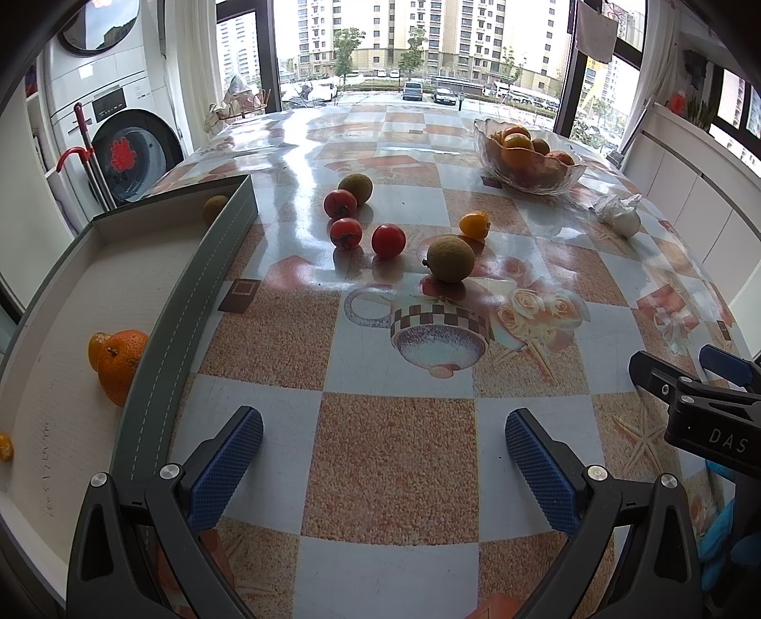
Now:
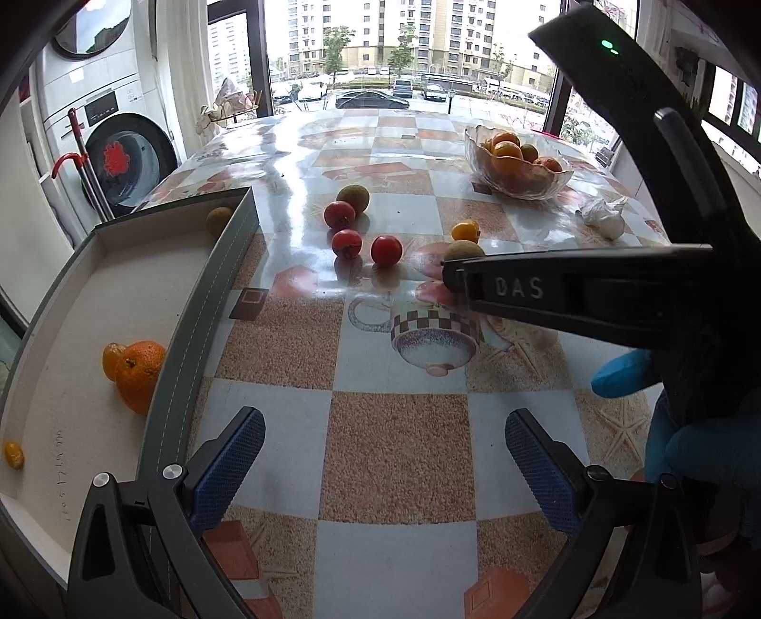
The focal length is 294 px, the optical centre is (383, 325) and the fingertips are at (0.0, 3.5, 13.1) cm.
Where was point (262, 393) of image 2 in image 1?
[246, 392]
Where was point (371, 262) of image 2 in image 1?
[372, 253]
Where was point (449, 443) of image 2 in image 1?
[452, 454]
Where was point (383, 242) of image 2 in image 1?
[385, 231]
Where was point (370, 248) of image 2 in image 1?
[371, 238]
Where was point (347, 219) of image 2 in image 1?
[348, 209]
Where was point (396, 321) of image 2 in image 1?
[397, 315]
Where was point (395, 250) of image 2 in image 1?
[399, 240]
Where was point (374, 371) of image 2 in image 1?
[369, 370]
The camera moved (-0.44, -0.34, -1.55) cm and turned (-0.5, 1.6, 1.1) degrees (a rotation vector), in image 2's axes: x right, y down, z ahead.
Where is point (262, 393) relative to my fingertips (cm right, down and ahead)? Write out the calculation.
Match in image 1: (246, 392)
Lens distortion: large, but it has little effect on this depth
With the camera's turn undone = (246, 392) rotated by (0.5, -1.6, -1.1) degrees = (237, 393)
Disparity in x = 237 - 262 = -25 px
Pixels from centre = 237 - 383 = -146 px
Depth = (focal length * move right - pixels from centre * move ahead) / disparity = (294 * (-0.44) - (-146) * (-1.55)) / (-25) = (-129.36 - 226.3) / (-25) = -355.66 / (-25) = 14.2 cm
Right of the camera ≈ -6.3 cm
Down from the camera ≈ 3.5 cm
From the fingertips = (right, down, depth) - fingertips = (-6.3, 3.5, 14.2) - (0.0, 3.5, 13.1) = (-6.3, 0.0, 1.1) cm
Between the fingers? no
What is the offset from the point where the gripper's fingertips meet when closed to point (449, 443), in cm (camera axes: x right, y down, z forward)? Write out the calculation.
Match in image 1: (452, 454)
Lens distortion: small
With the camera's turn undone = (452, 454) rotated by (0.5, -1.6, -1.1) degrees = (446, 449)
Disparity in y = 449 - 443 = 6 px, too small to triangulate
Depth by eye ≈ 12.3 cm
Right of the camera ≈ 3.0 cm
Down from the camera ≈ 5.3 cm
From the fingertips = (right, down, depth) - fingertips = (3.0, 5.3, 12.3) - (0.0, 3.5, 13.1) = (3.0, 1.8, -0.8) cm
Between the fingers? maybe
